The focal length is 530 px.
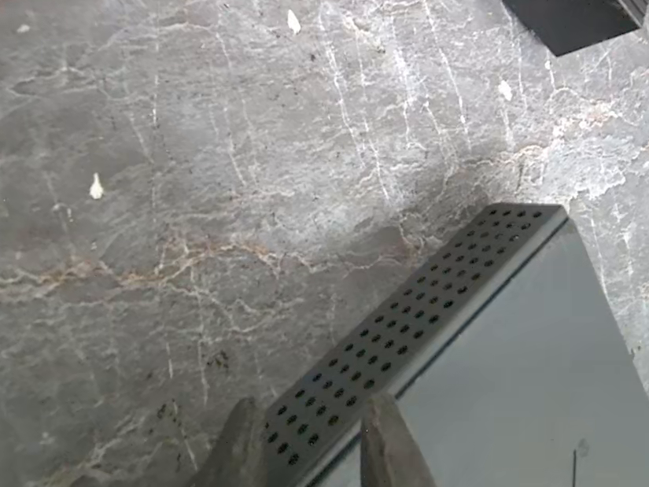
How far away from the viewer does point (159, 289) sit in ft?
0.37

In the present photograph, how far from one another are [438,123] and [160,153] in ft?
0.25

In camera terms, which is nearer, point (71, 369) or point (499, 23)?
point (71, 369)

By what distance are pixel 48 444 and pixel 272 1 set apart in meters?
0.10

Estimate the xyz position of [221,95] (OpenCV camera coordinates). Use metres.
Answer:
(-0.023, -0.032, 0.116)

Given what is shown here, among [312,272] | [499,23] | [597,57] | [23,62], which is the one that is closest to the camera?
[23,62]

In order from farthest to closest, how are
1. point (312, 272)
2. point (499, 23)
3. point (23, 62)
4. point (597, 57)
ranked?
point (597, 57) → point (499, 23) → point (312, 272) → point (23, 62)

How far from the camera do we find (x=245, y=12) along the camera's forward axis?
0.12 meters

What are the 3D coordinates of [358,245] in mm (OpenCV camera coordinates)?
(9, -1, 136)

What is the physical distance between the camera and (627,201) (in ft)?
0.61

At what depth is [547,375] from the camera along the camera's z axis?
0.414 feet

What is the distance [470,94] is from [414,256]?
4.8cm

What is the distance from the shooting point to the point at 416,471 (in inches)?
2.93

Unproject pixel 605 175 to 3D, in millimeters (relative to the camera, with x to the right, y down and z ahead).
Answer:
(96, -23, 181)

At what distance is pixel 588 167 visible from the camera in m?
0.18

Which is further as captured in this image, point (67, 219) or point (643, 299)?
point (643, 299)

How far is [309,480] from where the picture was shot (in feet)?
0.33

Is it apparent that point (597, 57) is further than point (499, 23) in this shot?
Yes

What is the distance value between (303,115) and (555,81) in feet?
0.31

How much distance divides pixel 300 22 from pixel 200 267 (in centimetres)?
6.0

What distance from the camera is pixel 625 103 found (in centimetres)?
18.5

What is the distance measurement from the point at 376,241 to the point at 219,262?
0.04 meters

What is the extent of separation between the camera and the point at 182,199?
11.4 centimetres
